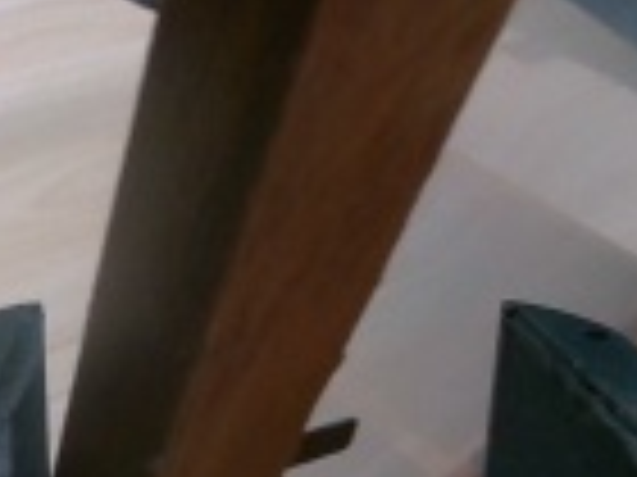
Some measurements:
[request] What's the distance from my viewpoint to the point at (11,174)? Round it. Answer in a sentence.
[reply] The camera is 31 cm from the point at (11,174).
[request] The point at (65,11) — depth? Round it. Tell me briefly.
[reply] Estimated at 39 cm.
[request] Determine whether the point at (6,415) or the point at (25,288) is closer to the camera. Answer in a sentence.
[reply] The point at (6,415) is in front.
